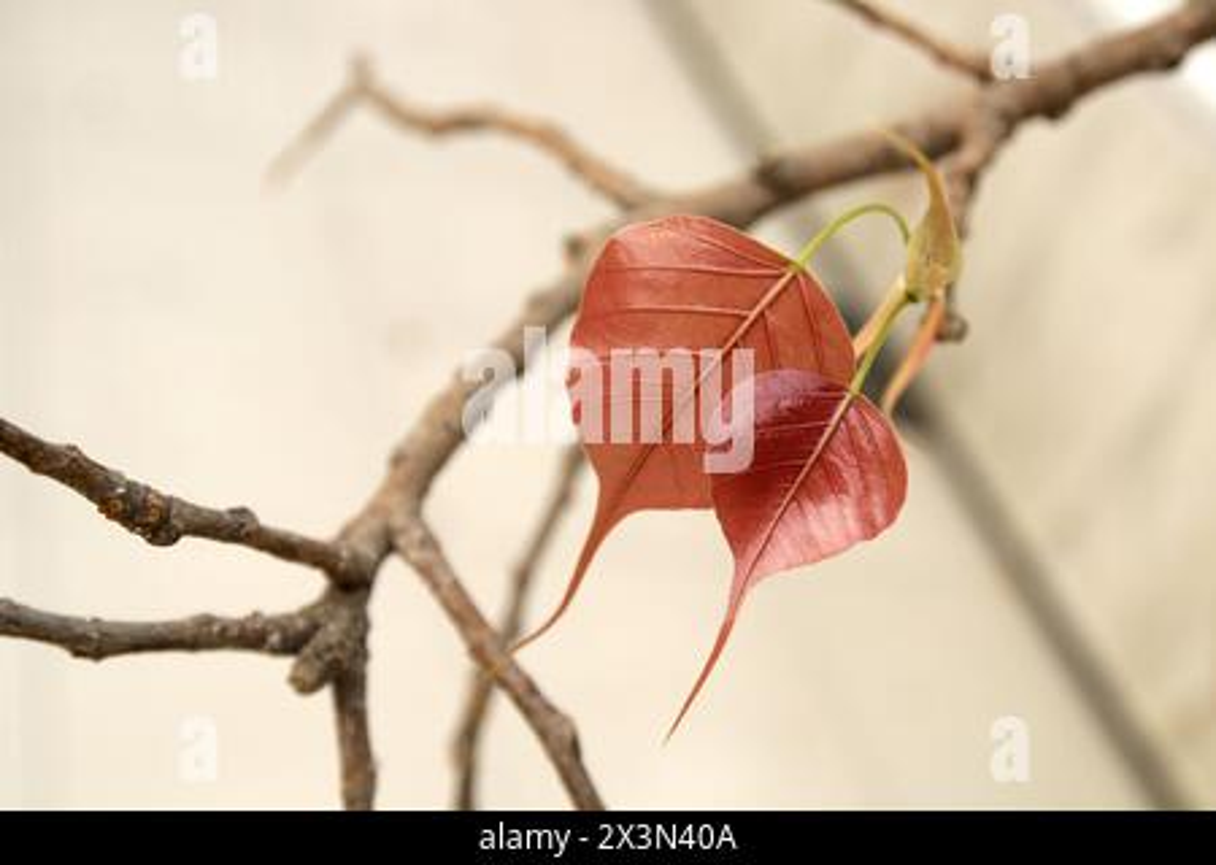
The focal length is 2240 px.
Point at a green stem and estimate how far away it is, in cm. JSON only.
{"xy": [841, 223], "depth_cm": 43.7}
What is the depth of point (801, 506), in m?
0.41
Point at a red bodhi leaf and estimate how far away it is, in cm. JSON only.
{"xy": [687, 320], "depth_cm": 41.8}
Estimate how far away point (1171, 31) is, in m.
0.65
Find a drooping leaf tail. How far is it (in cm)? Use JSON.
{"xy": [576, 574], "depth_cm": 41.0}
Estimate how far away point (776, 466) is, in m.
0.41
